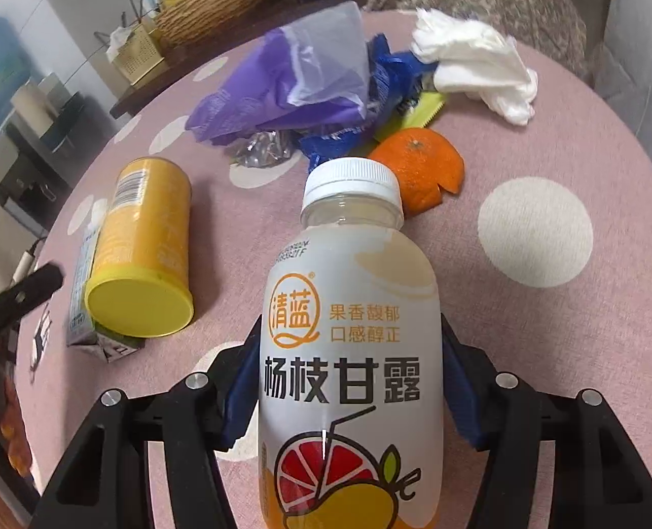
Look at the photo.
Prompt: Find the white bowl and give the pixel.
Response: can't see any white bowl

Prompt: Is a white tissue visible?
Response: yes

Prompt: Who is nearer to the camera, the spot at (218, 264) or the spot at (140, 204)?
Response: the spot at (140, 204)

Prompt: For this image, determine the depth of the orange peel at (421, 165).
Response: 151 mm

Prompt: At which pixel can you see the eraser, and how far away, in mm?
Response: can't see any eraser

